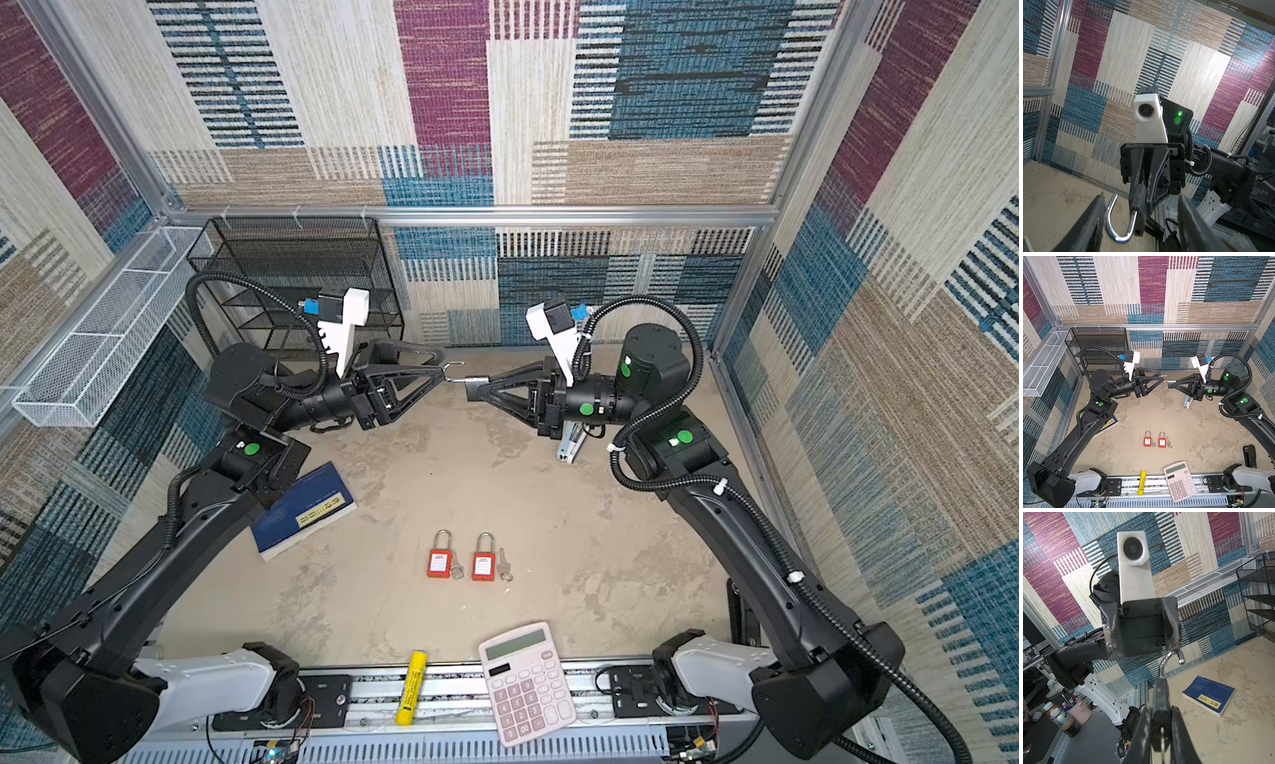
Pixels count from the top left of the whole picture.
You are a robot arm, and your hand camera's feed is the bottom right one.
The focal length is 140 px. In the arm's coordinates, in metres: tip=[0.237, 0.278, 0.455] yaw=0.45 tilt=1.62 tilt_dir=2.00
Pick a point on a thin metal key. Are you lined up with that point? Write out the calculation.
Thin metal key: pixel (1163, 743)
Spot straight below the gripper: (1159, 717)
Gap right in the image ≈ 0.007 m
Gap up in the image ≈ -0.022 m
Image right, in the arm's axes = (cos(yaw), sin(yaw)) = (cos(0.45), sin(0.45)) = (0.900, 0.435)
Image up, in the arm's axes = (-sin(yaw), cos(yaw)) = (-0.435, 0.900)
Move = gap right × image right + gap up × image up = 0.007 × (0.900, 0.435) + (-0.022) × (-0.435, 0.900) = (0.016, -0.017) m
Target = tip + move = (0.237, 0.278) + (0.016, -0.017) = (0.253, 0.261) m
Length of the move = √(0.016² + (-0.017)²) = 0.023 m
Lined up (within 0.02 m)? 0.023 ≥ 0.02, so no
